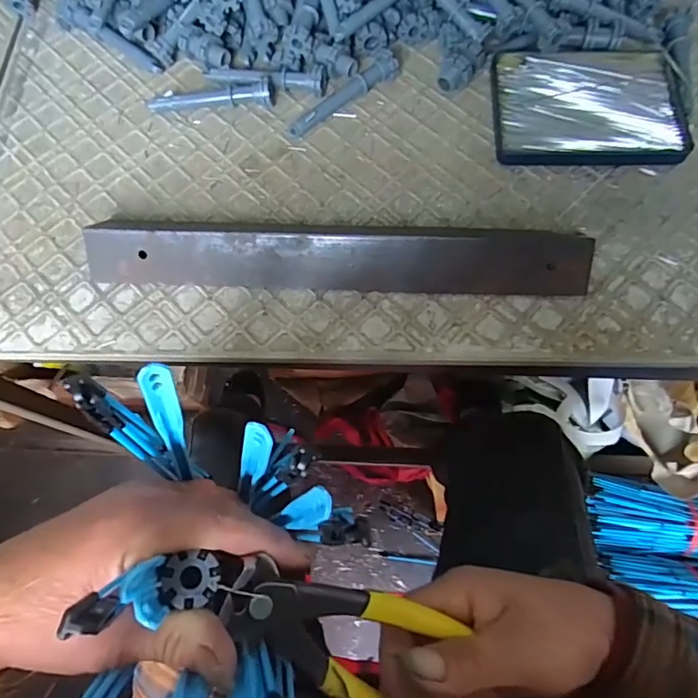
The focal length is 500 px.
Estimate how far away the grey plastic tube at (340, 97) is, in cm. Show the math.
Edges: (289, 131), (397, 58)
Physical span ~ 9.6 cm
Apparent span = sqrt((397 - 289)**2 + (131 - 58)**2) = 130 px
Distance = focal length * physical span / apparent span = 500 * 9.6 / 130 = 36.9 cm
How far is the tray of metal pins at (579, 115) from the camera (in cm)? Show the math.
Edges: (492, 107), (683, 107)
Physical span ~ 13.8 cm
Apparent span = 683 - 492 = 191 px
Distance = focal length * physical span / apparent span = 500 * 13.8 / 191 = 36.1 cm
